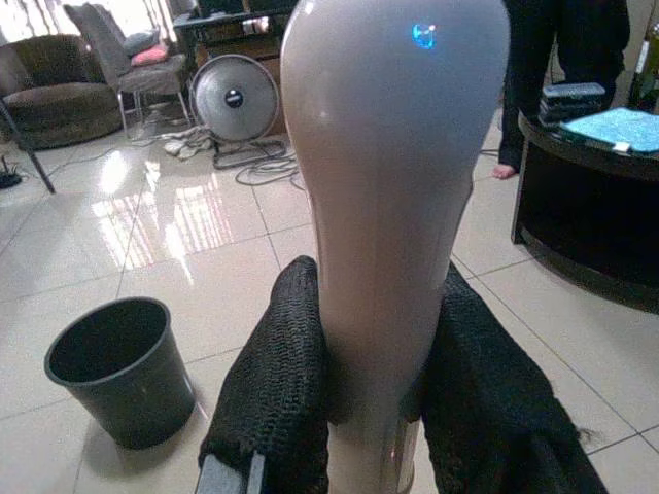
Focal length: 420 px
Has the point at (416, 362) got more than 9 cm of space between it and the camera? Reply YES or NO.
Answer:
NO
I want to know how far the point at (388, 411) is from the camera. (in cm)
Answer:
Depth: 7.3 cm.
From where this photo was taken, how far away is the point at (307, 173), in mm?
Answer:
Roughly 63 mm.
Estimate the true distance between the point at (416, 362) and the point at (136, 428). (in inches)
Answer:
Around 38.1 in, point to point.
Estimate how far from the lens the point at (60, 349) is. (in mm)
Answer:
858 mm or so.
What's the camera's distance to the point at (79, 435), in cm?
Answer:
I'd estimate 94.8 cm.
